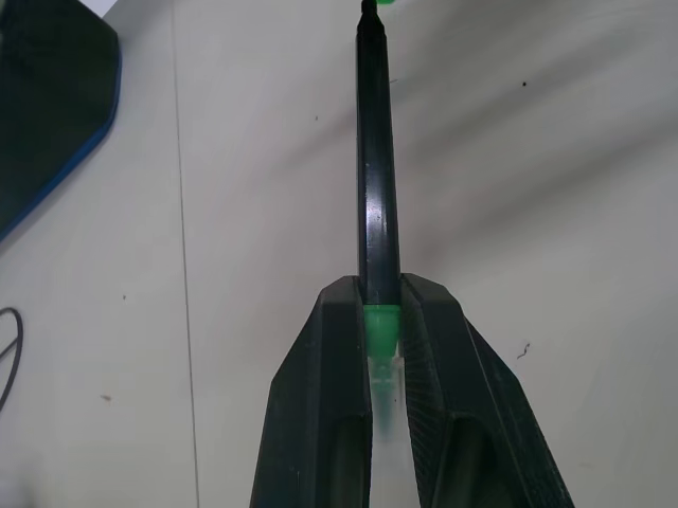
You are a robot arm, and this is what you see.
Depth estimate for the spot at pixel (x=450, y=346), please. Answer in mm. 69 millimeters.
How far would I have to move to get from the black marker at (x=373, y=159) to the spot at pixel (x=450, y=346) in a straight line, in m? 0.052 meters.
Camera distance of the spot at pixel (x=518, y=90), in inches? 6.9 inches.
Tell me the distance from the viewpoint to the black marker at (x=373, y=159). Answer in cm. 10.2 centimeters.
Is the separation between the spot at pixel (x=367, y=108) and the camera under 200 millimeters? Yes.
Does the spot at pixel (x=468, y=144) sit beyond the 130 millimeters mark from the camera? Yes.
